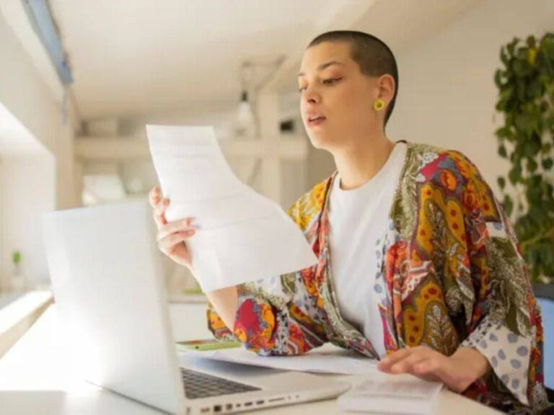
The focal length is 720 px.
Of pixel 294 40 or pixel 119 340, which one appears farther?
pixel 294 40

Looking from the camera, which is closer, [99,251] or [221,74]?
[99,251]

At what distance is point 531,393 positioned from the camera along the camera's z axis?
1.11m

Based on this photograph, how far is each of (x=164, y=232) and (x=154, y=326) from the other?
8.4 inches

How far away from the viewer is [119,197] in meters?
5.33

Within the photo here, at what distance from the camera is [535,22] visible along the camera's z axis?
3.21 meters

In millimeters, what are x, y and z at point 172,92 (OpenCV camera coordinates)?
(-680, -751, 4684)

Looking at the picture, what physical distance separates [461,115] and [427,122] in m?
0.39

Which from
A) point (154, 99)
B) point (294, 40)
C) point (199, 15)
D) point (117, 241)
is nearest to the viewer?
point (117, 241)

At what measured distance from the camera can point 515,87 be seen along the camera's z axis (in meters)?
3.05

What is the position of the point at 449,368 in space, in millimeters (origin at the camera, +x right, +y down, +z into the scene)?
(230, 216, 978)

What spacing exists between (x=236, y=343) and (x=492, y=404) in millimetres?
494

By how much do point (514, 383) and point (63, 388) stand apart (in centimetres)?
66

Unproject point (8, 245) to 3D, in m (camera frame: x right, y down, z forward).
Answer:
(-1.38, 0.19, 3.64)

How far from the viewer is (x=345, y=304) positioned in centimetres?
129

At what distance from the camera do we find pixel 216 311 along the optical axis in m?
1.29

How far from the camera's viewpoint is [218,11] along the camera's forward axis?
10.5 ft

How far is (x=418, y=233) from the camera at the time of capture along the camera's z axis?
1.18 meters

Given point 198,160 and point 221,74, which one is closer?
point 198,160

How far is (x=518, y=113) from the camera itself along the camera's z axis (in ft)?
9.97

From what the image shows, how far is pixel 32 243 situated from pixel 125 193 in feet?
5.60

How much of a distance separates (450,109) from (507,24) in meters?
0.64

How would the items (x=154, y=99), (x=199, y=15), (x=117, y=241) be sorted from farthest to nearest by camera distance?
(x=154, y=99), (x=199, y=15), (x=117, y=241)
